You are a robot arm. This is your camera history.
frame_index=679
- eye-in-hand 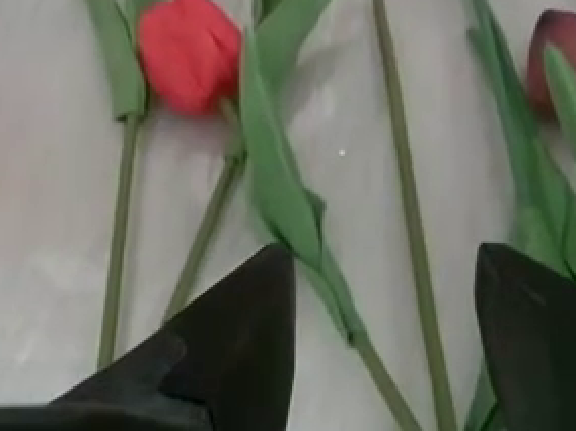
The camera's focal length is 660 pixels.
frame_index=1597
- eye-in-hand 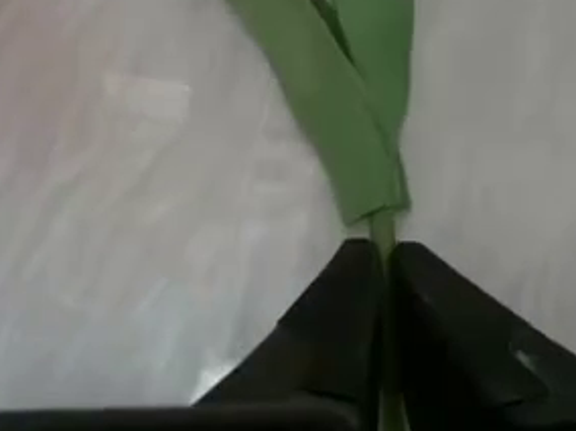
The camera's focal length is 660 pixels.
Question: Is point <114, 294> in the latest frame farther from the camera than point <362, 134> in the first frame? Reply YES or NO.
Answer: NO

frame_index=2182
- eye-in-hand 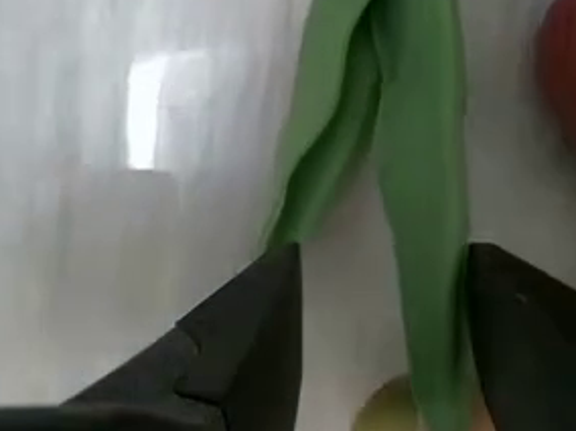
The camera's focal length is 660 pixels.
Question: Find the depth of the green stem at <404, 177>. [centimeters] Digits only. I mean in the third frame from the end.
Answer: 22.6

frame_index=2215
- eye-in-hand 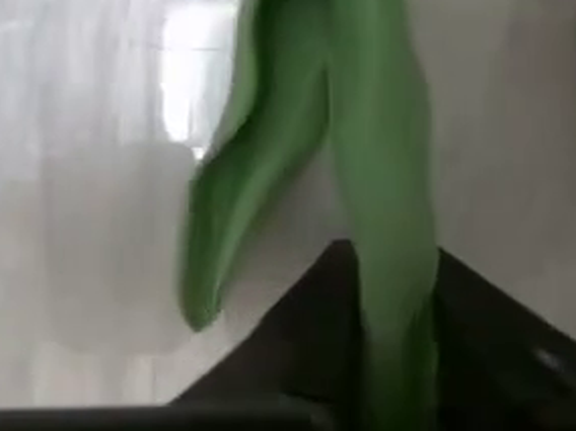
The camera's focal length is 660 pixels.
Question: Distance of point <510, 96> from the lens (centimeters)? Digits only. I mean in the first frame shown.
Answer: 23.7

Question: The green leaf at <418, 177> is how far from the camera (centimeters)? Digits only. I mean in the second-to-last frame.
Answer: 11.6

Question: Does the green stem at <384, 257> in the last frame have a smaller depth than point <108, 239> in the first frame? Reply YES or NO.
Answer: YES

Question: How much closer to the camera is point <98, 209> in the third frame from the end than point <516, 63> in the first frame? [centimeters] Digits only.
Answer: 12.9

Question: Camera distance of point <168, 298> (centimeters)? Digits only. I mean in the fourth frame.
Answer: 11.5

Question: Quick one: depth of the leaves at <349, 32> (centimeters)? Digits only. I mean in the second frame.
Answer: 12.1

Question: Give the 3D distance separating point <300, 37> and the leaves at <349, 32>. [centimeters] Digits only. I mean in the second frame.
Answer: 0.9

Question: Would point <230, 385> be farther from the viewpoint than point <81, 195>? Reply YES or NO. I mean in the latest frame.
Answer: NO

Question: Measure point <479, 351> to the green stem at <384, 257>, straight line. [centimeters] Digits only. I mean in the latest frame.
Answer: 3.0

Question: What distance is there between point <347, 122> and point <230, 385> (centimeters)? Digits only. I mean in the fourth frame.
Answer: 5.2

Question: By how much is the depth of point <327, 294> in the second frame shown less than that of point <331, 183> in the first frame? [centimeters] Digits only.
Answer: 14.4

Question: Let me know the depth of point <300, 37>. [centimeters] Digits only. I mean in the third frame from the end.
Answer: 12.2

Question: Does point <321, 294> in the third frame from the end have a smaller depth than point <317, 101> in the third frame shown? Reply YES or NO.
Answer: YES

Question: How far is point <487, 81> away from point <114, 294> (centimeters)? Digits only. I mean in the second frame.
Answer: 7.7

